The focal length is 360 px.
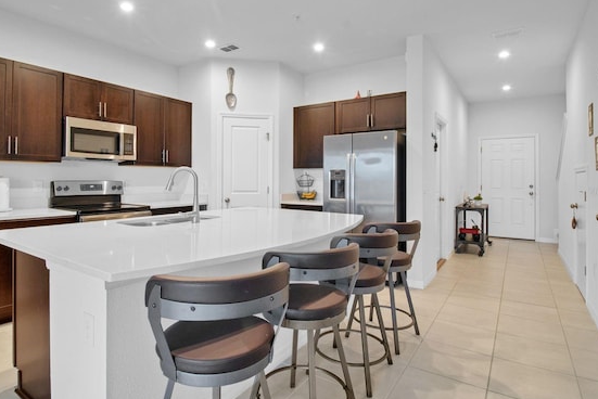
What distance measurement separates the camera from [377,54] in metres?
4.61

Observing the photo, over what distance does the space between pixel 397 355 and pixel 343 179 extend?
2.32 m

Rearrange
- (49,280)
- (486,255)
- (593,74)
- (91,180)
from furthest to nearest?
(486,255), (91,180), (593,74), (49,280)

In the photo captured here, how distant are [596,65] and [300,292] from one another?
3.14 meters

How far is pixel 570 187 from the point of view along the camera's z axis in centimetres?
447

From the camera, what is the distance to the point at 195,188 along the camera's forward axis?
2421 millimetres

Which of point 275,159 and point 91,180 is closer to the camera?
point 91,180

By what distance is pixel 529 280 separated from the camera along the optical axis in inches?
172

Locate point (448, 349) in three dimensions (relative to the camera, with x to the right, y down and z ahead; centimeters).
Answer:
(103, 103, 256)

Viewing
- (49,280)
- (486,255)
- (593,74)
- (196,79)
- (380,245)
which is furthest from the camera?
(486,255)

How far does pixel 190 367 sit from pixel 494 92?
710cm

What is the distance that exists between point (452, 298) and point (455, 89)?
3710mm

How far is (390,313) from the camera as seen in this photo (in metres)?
3.23

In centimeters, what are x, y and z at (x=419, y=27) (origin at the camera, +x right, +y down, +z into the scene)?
(126, -181, 380)

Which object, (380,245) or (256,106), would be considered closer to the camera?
(380,245)

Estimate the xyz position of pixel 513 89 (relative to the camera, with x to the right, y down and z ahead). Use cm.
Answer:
(367, -189, 631)

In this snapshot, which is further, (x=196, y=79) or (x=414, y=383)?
(x=196, y=79)

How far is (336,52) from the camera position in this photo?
4527mm

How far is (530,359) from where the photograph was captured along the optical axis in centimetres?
246

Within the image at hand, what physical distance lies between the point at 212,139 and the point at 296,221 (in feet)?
8.75

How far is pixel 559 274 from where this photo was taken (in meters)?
4.61

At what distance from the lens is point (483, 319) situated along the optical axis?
3.15m

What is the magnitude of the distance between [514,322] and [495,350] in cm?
68
